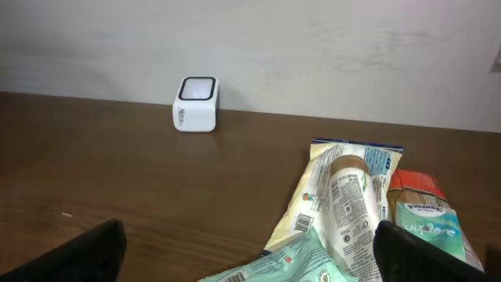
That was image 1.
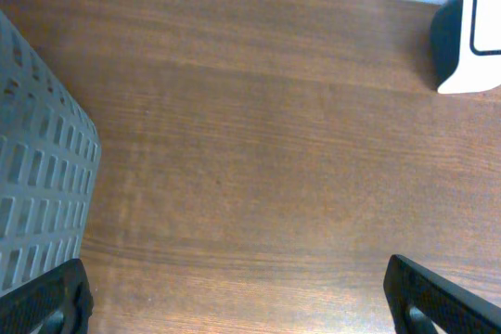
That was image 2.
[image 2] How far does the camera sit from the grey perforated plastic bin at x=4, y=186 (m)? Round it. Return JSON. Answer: {"result_m": 0.20}
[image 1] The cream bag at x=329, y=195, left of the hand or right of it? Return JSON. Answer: {"result": "right"}
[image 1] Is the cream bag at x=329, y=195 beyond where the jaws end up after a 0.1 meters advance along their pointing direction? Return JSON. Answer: {"result": true}
